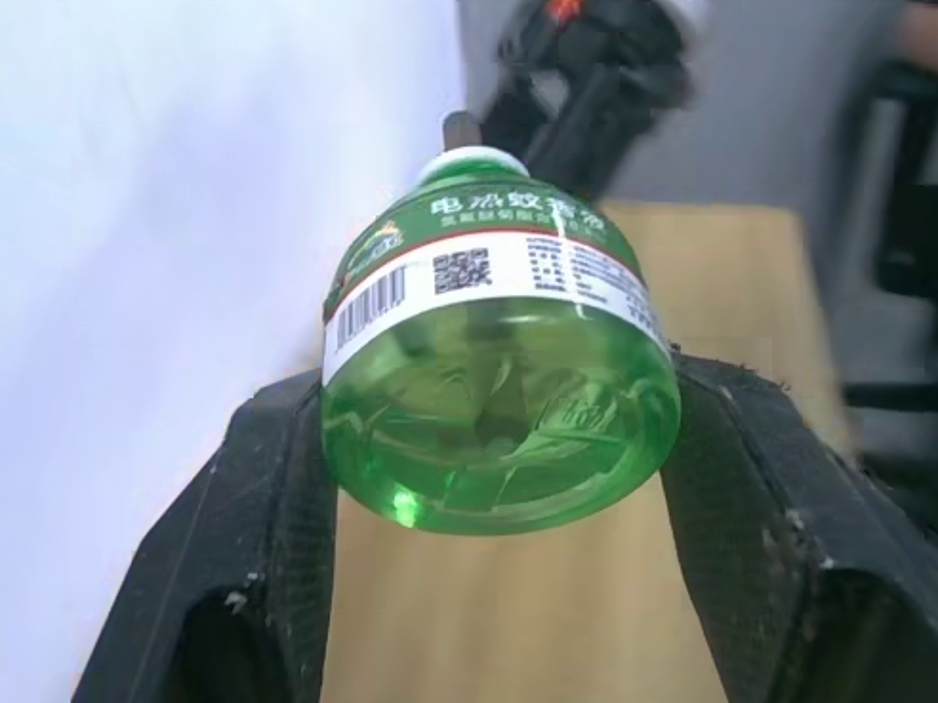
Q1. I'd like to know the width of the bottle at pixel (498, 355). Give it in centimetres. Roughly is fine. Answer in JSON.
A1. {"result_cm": 4}

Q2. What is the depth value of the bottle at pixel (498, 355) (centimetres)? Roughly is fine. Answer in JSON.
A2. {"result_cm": 8}

